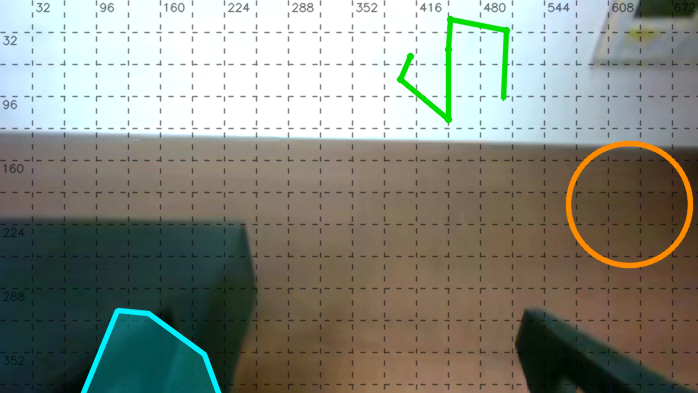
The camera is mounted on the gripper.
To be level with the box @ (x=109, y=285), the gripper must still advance 10.4 centimeters.
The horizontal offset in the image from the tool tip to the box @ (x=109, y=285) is 14.9 centimeters left.
